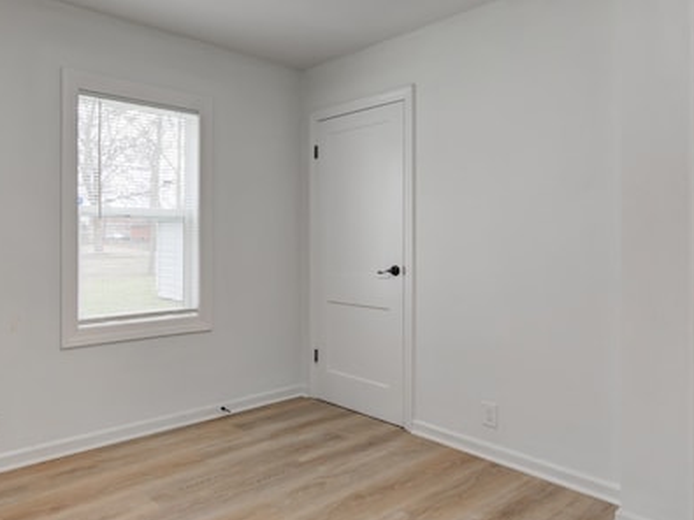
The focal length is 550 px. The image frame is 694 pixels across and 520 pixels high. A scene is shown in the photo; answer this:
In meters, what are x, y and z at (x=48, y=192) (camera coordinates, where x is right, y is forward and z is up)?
(-1.68, 2.87, 0.38)

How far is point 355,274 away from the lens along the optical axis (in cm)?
401

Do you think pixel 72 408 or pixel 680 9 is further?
pixel 72 408

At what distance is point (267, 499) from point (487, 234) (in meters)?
1.86

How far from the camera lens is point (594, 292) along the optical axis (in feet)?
9.51

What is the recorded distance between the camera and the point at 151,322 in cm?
339

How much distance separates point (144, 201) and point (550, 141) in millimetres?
2391

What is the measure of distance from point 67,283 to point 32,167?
68cm

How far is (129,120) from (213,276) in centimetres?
119

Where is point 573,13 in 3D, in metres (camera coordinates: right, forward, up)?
(1.12, 2.89, 1.25)

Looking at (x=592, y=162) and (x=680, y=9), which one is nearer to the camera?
(x=680, y=9)

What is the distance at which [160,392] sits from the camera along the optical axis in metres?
3.46

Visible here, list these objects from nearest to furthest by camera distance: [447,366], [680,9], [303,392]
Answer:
[680,9] → [447,366] → [303,392]

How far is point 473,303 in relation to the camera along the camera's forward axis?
3372mm

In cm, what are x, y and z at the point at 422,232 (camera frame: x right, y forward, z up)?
(46, 360, 18)

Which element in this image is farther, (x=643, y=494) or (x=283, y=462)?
(x=283, y=462)

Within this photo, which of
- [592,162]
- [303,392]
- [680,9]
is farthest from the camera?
[303,392]

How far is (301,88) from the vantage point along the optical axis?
4.31 m

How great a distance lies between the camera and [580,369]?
296 centimetres

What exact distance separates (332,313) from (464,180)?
4.77ft

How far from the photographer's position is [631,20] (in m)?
2.50

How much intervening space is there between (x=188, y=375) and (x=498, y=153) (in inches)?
93.9

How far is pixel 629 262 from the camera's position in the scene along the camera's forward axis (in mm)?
2548
